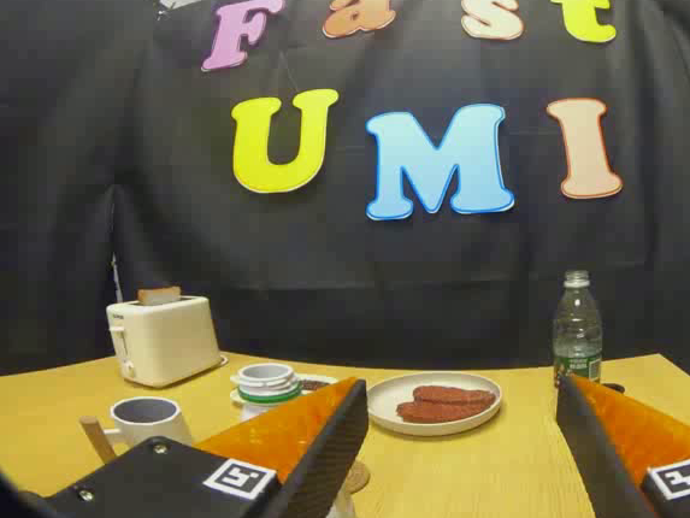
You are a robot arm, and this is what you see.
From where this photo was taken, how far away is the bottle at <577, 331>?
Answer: 15.2 inches.
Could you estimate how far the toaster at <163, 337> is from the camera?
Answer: 25.5 inches.
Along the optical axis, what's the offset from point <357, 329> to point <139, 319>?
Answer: -10.7 inches.
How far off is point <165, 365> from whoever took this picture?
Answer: 25.1 inches.
